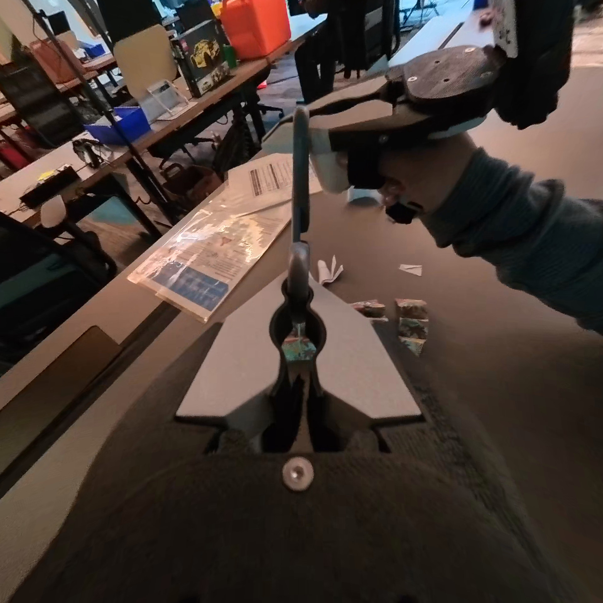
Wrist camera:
Depth to the spot at column 189, row 430, please.
Options: 10 centimeters | 6 centimeters
6 centimeters
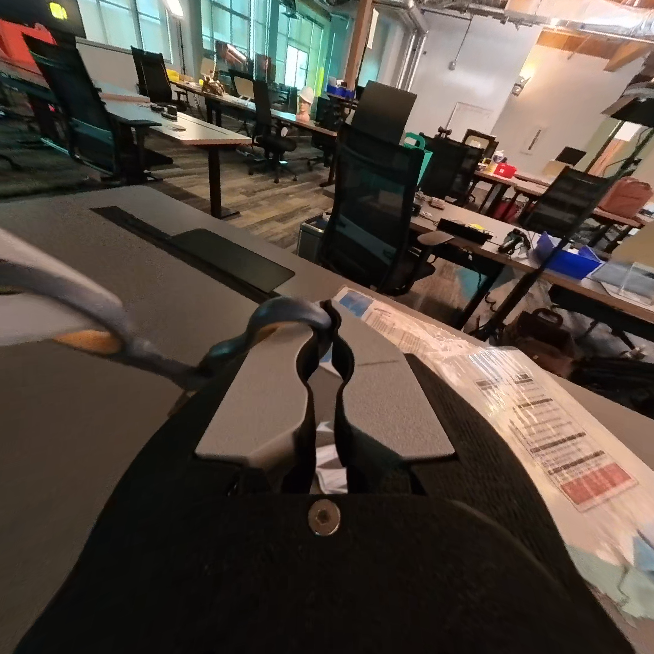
Depth to the spot at column 389, row 136, please.
Options: 71 centimeters | 149 centimeters
149 centimeters
